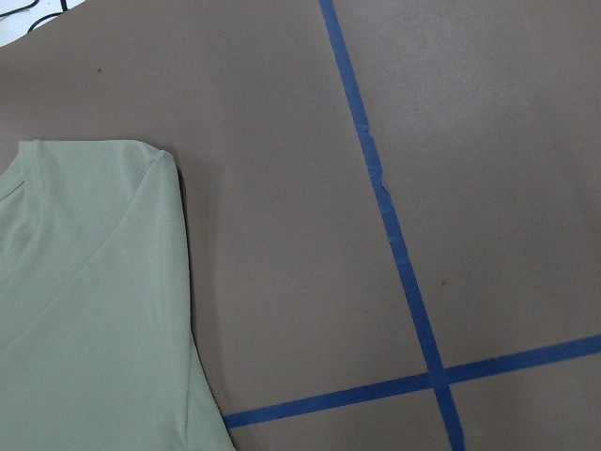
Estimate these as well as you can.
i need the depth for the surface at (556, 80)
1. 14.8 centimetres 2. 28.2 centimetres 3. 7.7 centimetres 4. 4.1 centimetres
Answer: 2
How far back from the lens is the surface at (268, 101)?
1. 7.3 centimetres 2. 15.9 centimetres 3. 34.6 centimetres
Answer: 3
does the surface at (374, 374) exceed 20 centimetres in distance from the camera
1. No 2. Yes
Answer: 2
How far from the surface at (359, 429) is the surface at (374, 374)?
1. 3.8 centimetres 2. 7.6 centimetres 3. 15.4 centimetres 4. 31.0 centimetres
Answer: 1
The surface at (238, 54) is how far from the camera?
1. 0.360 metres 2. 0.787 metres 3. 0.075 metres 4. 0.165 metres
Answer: 1
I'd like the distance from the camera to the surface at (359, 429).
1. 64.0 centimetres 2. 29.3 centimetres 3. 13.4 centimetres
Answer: 2
